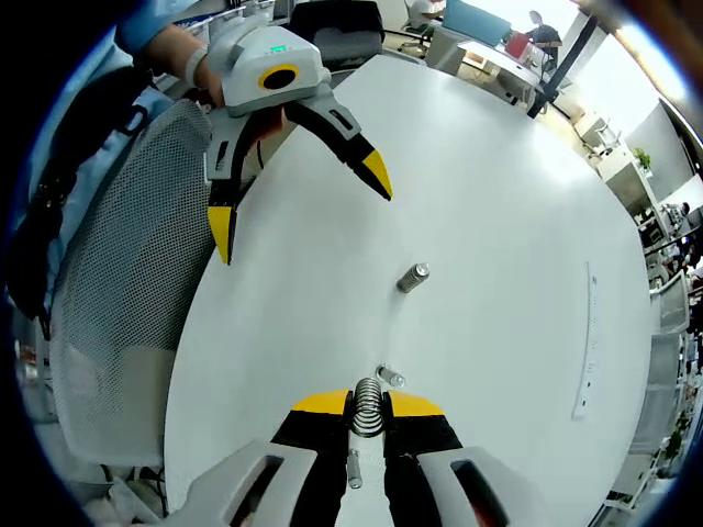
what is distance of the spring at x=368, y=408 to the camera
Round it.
10 centimetres.

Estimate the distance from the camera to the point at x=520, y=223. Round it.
29 centimetres.

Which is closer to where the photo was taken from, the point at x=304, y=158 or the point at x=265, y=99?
The point at x=265, y=99.

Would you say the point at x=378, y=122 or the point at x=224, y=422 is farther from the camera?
The point at x=378, y=122.

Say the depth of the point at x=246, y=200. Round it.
25 centimetres.

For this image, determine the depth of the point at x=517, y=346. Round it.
24 centimetres.

